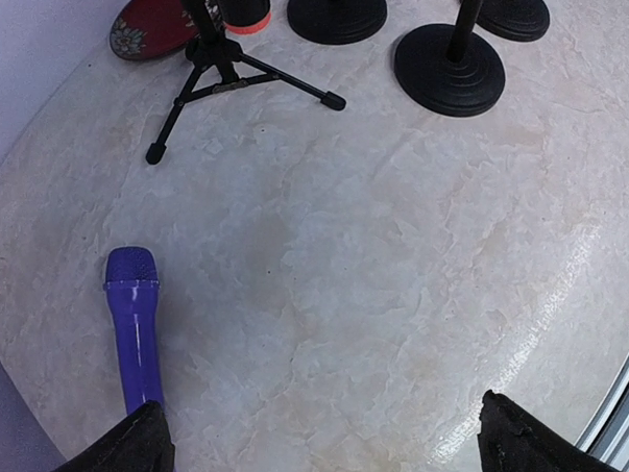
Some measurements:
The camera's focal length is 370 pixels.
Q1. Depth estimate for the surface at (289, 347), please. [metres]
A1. 0.283 m

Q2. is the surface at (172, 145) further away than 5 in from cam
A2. Yes

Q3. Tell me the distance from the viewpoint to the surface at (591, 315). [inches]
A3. 10.2 in

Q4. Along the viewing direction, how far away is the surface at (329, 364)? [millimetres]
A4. 276 mm

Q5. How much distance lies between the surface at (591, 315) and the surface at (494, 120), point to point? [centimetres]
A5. 20.3 cm

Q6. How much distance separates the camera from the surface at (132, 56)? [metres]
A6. 0.355 m

